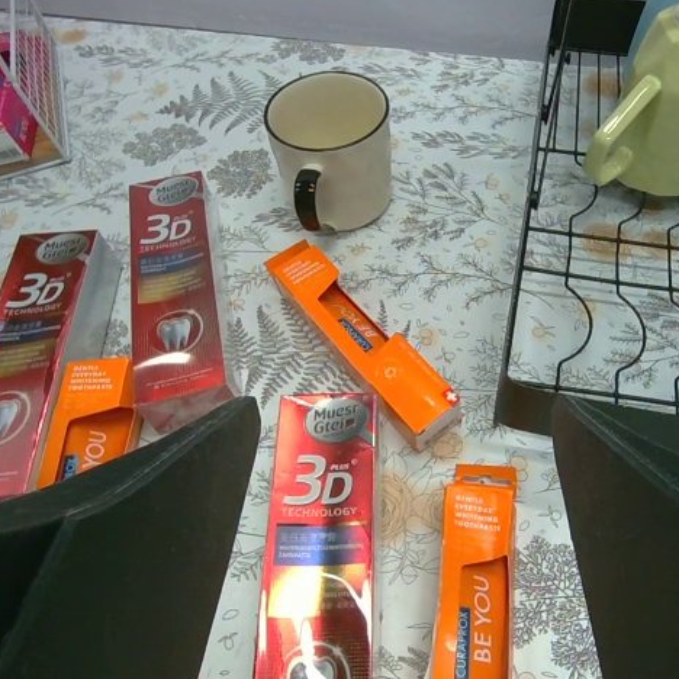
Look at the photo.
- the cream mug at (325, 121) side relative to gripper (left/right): left
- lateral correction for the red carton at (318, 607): left
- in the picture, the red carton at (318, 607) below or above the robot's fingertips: below
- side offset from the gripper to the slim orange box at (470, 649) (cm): right 3.1
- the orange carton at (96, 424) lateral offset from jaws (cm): left 18.6
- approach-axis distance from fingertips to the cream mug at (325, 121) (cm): 32.1
